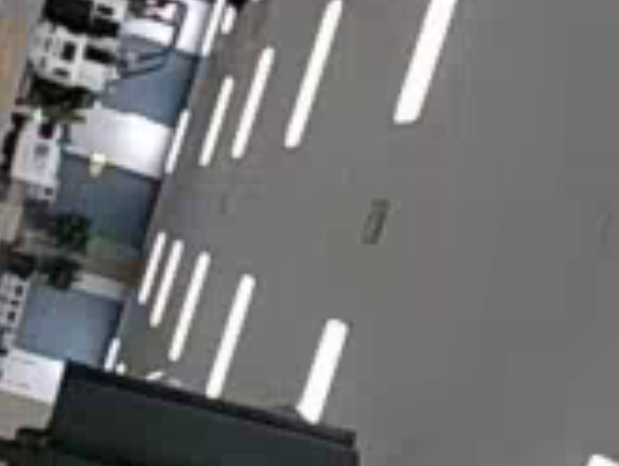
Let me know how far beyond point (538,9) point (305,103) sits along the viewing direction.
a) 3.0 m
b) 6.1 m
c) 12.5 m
a
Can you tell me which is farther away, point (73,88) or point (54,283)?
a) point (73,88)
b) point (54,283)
b
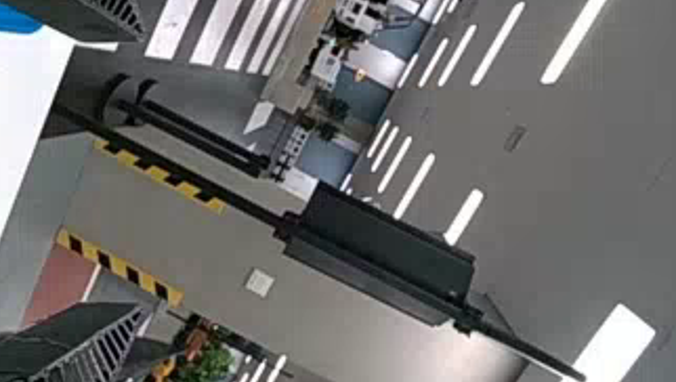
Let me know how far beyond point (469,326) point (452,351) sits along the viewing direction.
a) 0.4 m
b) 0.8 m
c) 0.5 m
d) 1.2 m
b
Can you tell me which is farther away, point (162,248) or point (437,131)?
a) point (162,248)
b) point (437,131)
b
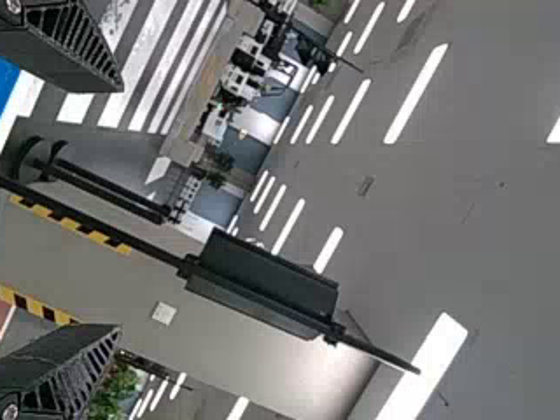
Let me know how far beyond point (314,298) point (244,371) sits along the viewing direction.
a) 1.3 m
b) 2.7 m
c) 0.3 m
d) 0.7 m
d
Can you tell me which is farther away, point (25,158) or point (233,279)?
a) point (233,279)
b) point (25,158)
b
